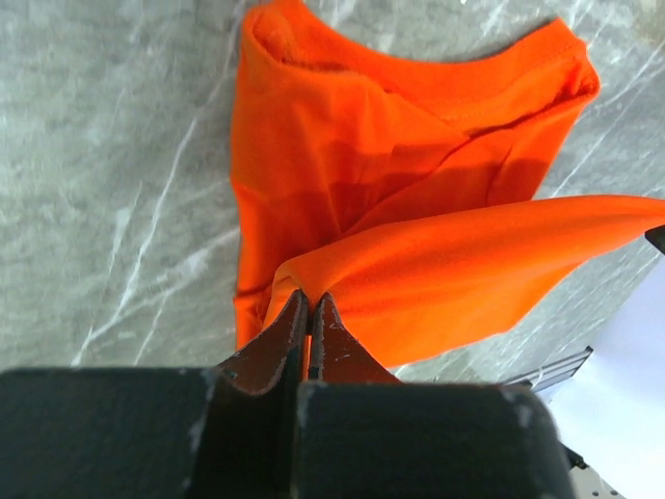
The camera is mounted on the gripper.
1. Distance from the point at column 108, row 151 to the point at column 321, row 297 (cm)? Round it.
10 cm
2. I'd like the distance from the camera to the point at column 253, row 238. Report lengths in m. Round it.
0.21 m
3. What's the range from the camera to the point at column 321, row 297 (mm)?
137 mm
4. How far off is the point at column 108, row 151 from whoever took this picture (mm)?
159 mm
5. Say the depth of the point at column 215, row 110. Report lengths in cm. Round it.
17 cm
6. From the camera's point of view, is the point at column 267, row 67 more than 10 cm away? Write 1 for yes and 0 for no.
1
